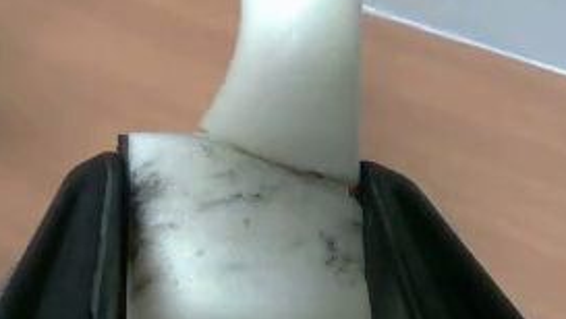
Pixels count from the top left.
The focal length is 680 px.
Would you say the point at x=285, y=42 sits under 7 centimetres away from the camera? no
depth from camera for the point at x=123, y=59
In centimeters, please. 72.2 centimetres
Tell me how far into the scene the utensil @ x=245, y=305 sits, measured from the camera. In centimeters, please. 11.6 centimetres
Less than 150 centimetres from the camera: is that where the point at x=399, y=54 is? yes
